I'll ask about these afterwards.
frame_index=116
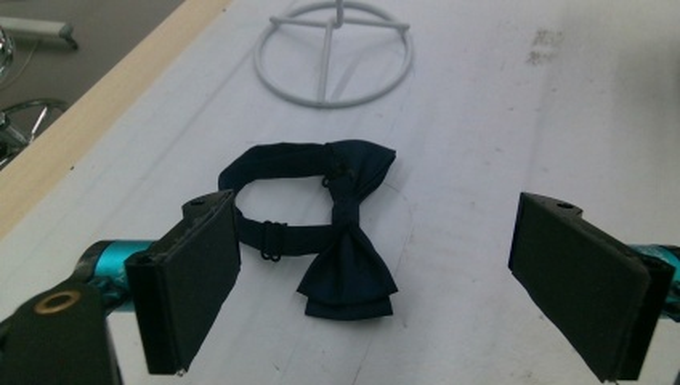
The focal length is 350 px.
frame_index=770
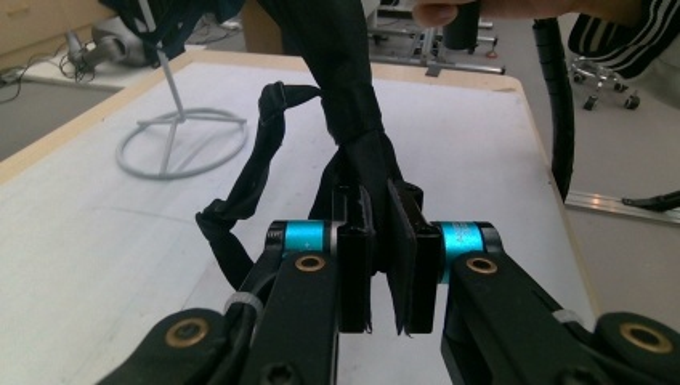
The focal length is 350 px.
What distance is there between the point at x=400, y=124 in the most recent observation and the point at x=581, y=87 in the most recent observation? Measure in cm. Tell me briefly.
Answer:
Approximately 190 centimeters.
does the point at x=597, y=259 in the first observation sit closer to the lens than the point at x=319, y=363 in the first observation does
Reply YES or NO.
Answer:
YES
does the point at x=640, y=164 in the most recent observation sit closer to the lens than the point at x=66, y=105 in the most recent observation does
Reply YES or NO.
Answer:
YES
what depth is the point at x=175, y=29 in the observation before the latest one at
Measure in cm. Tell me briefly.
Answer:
The depth is 35 centimeters.
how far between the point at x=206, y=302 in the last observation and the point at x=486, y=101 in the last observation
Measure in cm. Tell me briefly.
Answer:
They're about 40 centimeters apart.
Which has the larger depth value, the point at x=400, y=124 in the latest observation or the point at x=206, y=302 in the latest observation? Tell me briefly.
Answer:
The point at x=400, y=124 in the latest observation is deeper.
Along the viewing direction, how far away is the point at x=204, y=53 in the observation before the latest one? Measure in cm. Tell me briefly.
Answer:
Depth: 31 centimeters.
